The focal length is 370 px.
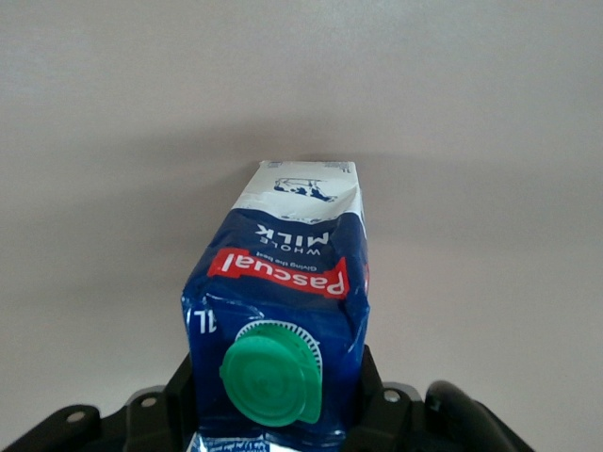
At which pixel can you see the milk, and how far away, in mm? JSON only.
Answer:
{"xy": [283, 282], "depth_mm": 121}

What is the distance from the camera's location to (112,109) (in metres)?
0.310

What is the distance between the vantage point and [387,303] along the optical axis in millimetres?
385

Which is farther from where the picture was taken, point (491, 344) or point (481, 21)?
point (491, 344)

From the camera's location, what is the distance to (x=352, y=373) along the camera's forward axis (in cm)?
11.5

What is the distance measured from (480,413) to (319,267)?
6.6 centimetres

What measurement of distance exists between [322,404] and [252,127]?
249mm

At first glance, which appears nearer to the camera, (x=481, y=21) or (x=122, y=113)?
(x=481, y=21)

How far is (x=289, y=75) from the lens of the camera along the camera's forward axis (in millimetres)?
297

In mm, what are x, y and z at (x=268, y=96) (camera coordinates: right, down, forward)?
(-30, -109, 304)

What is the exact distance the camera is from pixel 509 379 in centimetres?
42.5

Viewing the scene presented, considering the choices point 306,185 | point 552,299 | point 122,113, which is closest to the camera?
point 306,185

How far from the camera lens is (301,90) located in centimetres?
30.1

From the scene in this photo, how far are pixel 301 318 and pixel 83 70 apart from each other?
0.305m

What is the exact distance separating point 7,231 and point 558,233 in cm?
54.1

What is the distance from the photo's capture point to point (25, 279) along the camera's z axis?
0.381m

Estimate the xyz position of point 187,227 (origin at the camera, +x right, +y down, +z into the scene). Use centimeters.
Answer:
(-11.2, 0.0, 35.3)

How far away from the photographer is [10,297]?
1.281 feet
